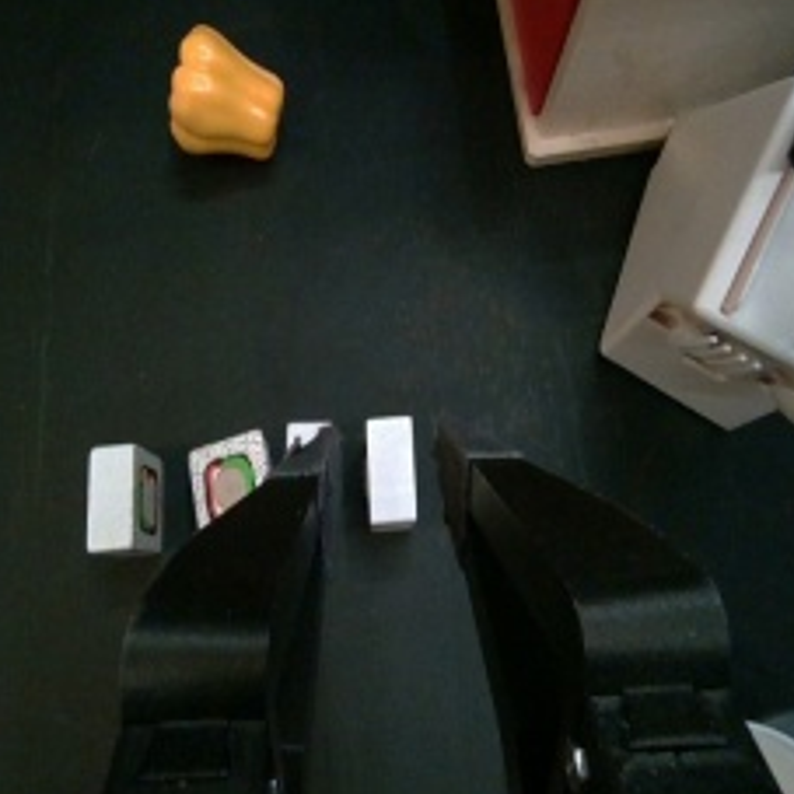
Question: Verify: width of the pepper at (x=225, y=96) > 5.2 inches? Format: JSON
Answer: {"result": false}

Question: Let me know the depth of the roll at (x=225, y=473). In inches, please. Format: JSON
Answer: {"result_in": 10.5}

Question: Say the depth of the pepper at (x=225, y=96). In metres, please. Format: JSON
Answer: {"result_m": 0.297}

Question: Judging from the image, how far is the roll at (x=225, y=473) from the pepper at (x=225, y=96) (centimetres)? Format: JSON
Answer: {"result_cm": 15.3}

